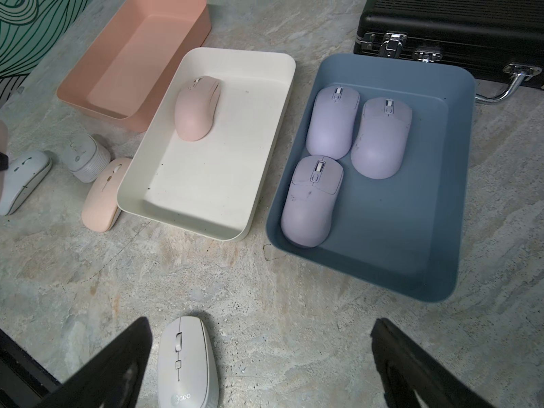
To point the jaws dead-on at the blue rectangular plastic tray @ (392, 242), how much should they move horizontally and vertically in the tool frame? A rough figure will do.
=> 16 cm to the right, 7 cm down
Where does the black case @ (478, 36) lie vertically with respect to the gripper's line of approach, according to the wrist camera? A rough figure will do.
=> 13 cm up
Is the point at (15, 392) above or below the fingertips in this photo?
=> below
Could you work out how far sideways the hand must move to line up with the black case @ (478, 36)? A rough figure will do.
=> 26 cm to the right
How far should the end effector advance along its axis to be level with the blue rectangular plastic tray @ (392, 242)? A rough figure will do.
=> 16 cm
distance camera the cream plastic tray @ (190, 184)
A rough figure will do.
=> 34 cm
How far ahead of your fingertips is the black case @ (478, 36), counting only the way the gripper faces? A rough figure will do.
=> 27 cm
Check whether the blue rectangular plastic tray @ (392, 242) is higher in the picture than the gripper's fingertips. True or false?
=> true
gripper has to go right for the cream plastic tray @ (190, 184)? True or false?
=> false
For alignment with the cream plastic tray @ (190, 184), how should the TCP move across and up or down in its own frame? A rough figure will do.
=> 10 cm to the left, 4 cm down
